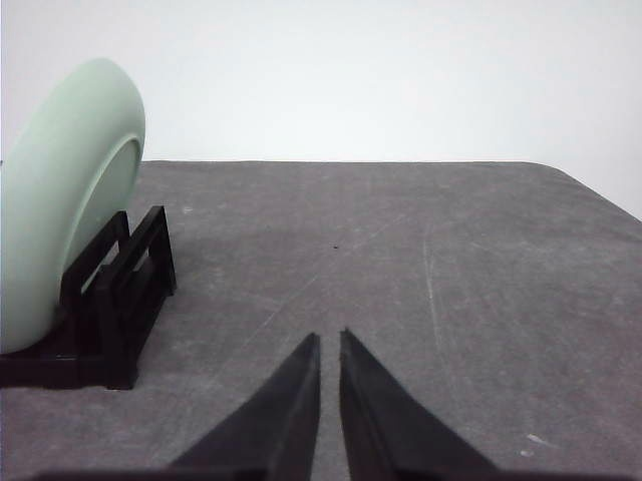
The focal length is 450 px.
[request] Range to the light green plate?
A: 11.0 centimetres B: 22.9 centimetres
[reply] B: 22.9 centimetres
